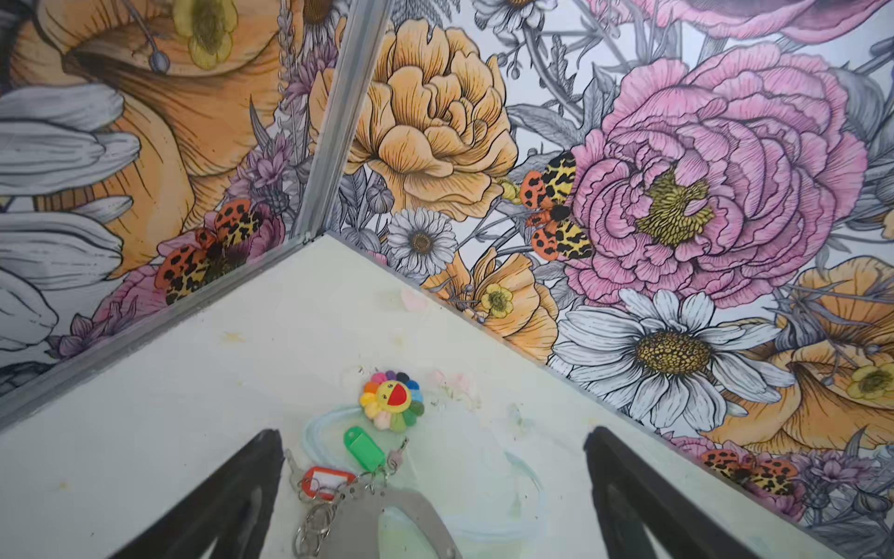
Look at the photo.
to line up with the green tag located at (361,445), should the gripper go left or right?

left

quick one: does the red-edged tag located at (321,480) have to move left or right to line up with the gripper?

right

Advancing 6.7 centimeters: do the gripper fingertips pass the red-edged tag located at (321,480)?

nope

